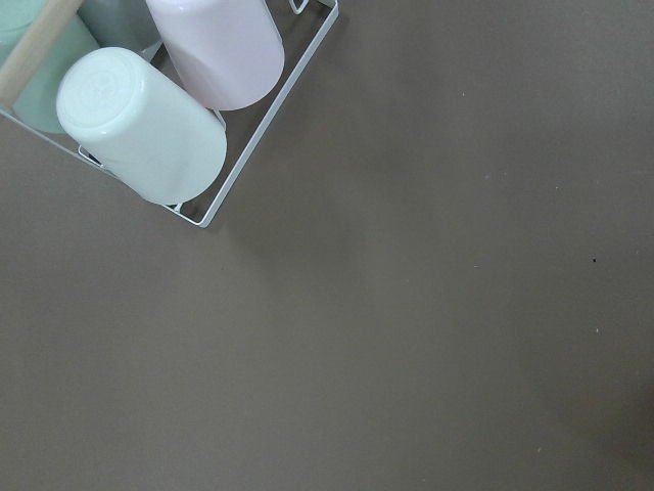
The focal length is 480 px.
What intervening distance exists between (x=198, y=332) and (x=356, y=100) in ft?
0.773

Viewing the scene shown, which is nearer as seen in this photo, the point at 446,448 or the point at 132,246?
the point at 446,448

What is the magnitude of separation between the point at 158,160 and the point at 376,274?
0.189 metres

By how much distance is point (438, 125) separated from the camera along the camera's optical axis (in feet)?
1.303

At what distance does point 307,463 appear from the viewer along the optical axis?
370 mm

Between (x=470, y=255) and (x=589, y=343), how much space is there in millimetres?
111

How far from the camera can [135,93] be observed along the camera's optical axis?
0.825 feet

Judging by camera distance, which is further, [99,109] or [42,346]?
[42,346]

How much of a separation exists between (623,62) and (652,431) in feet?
0.958

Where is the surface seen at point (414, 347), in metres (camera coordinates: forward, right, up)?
(0.375, 0.068, -0.078)

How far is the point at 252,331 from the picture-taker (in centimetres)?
38.7

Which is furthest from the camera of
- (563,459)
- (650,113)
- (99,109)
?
(650,113)

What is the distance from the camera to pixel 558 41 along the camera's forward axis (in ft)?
1.306

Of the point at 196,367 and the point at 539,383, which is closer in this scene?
the point at 539,383

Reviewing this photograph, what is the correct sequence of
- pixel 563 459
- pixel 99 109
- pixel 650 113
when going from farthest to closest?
pixel 650 113 > pixel 563 459 > pixel 99 109

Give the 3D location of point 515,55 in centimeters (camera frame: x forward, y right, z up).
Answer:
(40.0, 15.8, 16.2)

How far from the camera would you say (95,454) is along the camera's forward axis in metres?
0.385

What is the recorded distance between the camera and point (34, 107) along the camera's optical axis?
0.300m

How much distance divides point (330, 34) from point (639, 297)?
33.1cm

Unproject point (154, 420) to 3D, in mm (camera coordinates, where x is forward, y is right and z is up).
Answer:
(385, -140, -140)

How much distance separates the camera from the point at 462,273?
1.244 feet

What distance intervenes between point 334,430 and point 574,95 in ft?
1.094

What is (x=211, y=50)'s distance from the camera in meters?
0.280
